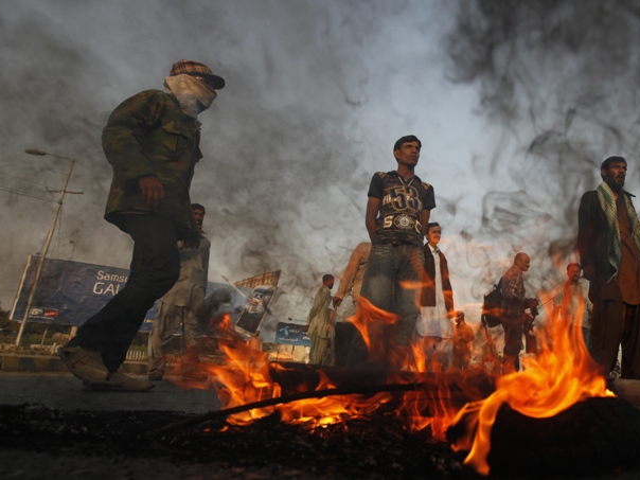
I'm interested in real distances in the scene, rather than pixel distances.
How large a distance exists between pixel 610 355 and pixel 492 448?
3624 mm

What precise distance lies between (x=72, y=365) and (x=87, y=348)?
0.50 feet

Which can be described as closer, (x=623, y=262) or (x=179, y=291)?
(x=623, y=262)

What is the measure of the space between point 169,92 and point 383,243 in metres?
2.83

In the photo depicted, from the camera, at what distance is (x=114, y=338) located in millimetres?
3407

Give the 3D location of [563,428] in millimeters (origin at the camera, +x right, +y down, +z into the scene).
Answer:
(924, 717, 1603)

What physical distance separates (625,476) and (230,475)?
4.99ft

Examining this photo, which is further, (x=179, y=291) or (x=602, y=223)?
(x=179, y=291)

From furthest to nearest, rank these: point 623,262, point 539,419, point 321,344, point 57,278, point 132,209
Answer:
point 57,278
point 321,344
point 623,262
point 132,209
point 539,419

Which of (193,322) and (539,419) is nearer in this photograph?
(539,419)

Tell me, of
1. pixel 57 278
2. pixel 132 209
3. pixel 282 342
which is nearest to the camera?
pixel 132 209

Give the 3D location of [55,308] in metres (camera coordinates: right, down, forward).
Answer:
(-10.24, 2.67, 16.44)

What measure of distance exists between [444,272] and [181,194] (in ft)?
13.1

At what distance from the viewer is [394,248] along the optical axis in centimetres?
467

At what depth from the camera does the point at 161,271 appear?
3.60 metres

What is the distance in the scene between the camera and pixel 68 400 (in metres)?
2.86

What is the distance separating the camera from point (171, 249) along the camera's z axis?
147 inches

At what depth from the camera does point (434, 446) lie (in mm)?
1754

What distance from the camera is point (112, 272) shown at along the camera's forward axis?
1794cm

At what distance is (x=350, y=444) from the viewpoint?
1747mm

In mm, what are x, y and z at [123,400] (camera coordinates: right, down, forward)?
(-1420, 1157, 3066)

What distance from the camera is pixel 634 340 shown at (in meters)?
4.37

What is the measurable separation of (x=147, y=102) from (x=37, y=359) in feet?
13.6
